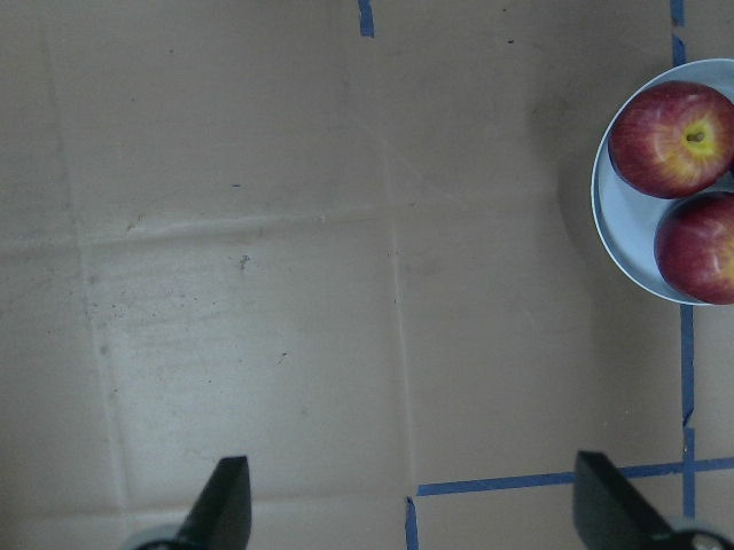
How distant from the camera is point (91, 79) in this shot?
409mm

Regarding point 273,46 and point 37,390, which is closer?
point 273,46

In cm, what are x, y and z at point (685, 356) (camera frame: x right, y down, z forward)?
(25.9, 6.6, 43.5)

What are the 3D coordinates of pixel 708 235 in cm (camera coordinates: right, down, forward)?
(22.9, -2.8, 35.8)

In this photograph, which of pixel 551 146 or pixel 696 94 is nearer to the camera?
pixel 696 94

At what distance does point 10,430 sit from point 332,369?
0.912ft

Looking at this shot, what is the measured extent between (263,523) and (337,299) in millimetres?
206

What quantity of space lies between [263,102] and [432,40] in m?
0.138

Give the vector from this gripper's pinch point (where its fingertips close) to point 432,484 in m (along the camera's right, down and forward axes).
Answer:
(0.042, 0.118, 0.291)

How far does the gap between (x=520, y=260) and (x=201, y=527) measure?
35.6 centimetres

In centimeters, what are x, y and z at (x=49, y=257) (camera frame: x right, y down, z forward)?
(-25.7, -1.6, 42.9)

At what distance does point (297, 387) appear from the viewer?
44.1cm

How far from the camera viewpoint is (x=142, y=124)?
414 mm

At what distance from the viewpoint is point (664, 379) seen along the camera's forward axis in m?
0.437

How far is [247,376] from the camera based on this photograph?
0.440 metres

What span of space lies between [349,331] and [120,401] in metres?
0.200

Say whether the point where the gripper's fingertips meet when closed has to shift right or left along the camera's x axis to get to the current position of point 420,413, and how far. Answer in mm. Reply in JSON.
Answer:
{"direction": "right", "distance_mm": 31}

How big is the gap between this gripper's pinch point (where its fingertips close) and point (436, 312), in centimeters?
27.6

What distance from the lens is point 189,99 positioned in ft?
1.349

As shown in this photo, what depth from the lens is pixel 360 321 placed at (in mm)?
433

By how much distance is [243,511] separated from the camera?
0.140 m

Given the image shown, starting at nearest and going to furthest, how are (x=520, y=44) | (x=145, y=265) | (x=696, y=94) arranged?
1. (x=696, y=94)
2. (x=520, y=44)
3. (x=145, y=265)

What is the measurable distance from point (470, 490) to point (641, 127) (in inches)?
12.30

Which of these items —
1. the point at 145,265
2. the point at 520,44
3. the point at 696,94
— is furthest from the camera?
the point at 145,265

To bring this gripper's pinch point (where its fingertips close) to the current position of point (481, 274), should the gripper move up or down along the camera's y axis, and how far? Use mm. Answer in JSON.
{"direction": "up", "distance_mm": 60}

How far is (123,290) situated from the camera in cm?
43.2

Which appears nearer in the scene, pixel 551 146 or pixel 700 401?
pixel 551 146
